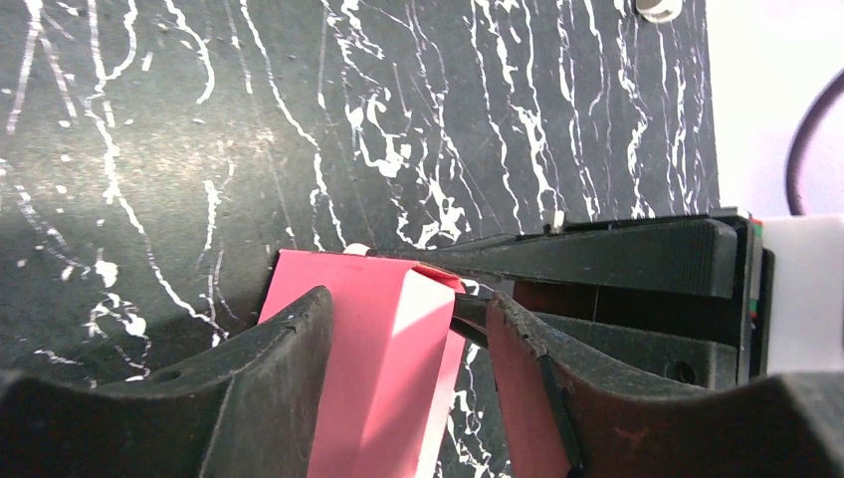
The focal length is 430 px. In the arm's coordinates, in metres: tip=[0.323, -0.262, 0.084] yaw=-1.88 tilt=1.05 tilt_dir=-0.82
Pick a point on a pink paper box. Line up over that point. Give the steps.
Pink paper box: at (396, 349)
Going straight down, the gripper lands at: (314, 279)
Error right in the image ≈ -0.011 m, after correcting for the viewing angle (in raw pixels, the point is right of the landing spot)
Error up in the image ≈ -0.015 m
Image right, in the arm's axes = (cos(yaw), sin(yaw)) = (cos(-1.88), sin(-1.88)) = (-0.304, -0.953)
Image up, in the arm's axes = (-sin(yaw), cos(yaw)) = (0.953, -0.304)
Move = error right * image right + error up * image up = -0.011 * (-0.304, -0.953) + (-0.015) * (0.953, -0.304) = (-0.011, 0.015) m
Goal = tip + move = (0.323, -0.262) + (-0.011, 0.015) = (0.312, -0.247) m
Distance to move = sqrt((-0.011)^2 + 0.015^2) = 0.019 m
Already lined up (within 0.02 m)? 0.019 < 0.02, so yes
